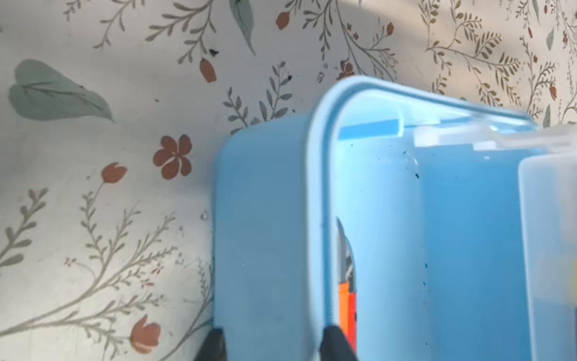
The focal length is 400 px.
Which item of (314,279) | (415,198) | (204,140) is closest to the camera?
(314,279)

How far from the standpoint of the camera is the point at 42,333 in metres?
0.13

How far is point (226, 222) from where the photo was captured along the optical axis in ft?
0.51

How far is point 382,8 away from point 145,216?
17.8 centimetres

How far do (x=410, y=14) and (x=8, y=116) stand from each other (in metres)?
0.23

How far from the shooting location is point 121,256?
145mm

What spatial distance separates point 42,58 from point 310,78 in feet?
0.39

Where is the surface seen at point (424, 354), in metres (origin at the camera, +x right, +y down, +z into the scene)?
(0.074, 0.086, 0.238)

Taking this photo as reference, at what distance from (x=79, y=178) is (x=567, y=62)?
478 millimetres

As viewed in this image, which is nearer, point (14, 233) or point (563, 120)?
point (14, 233)

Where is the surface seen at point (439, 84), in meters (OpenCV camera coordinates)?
(0.103, -0.062, 0.274)

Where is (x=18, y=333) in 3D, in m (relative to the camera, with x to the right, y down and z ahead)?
(-0.082, 0.043, 0.127)

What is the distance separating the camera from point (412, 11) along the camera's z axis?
25.7 cm

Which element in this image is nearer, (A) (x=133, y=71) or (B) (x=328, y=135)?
(B) (x=328, y=135)

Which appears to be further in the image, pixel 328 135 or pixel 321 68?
pixel 321 68

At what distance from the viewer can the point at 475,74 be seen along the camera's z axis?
0.30 meters

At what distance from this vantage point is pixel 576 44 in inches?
17.41

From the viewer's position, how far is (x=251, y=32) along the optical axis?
179 millimetres

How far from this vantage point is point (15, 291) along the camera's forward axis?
126 millimetres

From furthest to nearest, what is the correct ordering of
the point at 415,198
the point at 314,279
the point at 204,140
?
1. the point at 415,198
2. the point at 204,140
3. the point at 314,279

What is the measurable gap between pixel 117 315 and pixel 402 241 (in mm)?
149

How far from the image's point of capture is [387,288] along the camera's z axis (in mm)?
223

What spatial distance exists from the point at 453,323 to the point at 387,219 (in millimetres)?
61
